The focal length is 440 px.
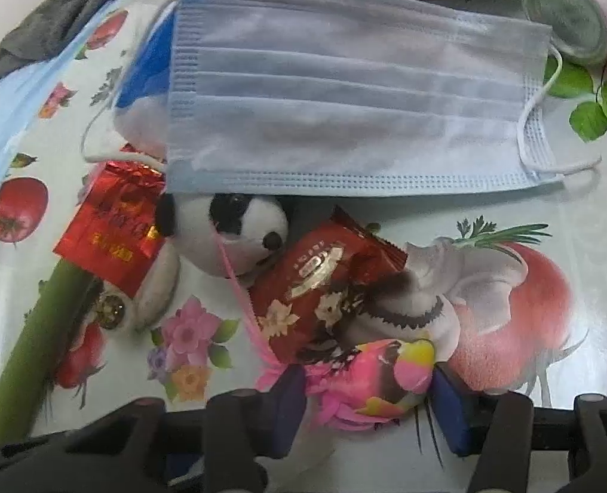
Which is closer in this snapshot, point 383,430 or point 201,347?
point 383,430

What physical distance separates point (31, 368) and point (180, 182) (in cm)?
18.7

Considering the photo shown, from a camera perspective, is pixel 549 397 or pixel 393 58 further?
pixel 393 58

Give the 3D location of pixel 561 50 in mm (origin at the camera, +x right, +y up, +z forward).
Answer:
(142, 115, 202)

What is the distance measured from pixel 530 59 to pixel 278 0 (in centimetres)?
12.6

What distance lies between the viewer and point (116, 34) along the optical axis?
455mm

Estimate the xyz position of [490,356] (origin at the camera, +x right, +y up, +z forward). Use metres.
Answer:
(0.073, -0.044, 0.160)

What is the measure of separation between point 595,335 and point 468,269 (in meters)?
0.062

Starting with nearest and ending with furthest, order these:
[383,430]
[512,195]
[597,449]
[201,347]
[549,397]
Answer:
[597,449]
[549,397]
[383,430]
[512,195]
[201,347]

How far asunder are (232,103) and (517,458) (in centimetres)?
16.3

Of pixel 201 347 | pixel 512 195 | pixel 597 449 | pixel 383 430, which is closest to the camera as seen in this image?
pixel 597 449

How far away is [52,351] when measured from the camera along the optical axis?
26.2 cm

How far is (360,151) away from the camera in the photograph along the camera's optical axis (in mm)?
193

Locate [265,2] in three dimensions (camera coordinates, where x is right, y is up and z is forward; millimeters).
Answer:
(-18, 100, 162)

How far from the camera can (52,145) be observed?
1.285 ft

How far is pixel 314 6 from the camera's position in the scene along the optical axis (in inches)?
6.60

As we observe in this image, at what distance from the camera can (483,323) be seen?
0.551 ft

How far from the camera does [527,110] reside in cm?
19.3

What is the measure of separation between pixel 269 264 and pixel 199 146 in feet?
0.213

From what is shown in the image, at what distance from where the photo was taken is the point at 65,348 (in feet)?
0.887

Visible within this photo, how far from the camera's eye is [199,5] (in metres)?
0.156

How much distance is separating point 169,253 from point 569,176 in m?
0.219
